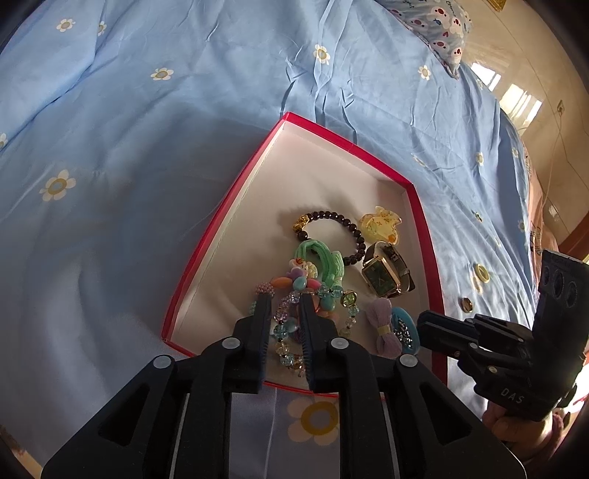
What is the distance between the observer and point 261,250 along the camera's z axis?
0.545 ft

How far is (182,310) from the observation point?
11.6 cm

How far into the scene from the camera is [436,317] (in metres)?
0.130

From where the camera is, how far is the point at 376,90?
1.378 ft

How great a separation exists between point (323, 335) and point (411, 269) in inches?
7.22

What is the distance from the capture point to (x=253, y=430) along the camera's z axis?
10.3 centimetres

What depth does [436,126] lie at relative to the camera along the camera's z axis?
18.21 inches

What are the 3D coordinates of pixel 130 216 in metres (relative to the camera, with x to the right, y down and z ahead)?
(-0.130, -0.022, 0.161)

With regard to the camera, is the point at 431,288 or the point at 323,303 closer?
the point at 323,303

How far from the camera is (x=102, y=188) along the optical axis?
16.6 centimetres

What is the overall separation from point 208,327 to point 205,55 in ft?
1.584

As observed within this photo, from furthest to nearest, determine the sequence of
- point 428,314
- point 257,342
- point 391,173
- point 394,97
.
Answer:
point 394,97 → point 391,173 → point 428,314 → point 257,342

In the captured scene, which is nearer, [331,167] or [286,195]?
[286,195]

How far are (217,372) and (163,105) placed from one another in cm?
35.4

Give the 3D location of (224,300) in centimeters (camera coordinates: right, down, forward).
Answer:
(-3.7, 3.6, 13.5)

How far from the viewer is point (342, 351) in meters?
0.072

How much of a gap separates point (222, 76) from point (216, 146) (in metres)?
0.240

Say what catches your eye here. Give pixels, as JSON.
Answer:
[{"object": "colourful bead bracelet", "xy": [290, 324]}, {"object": "red box", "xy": [220, 224]}, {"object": "patterned pillow", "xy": [437, 26]}]
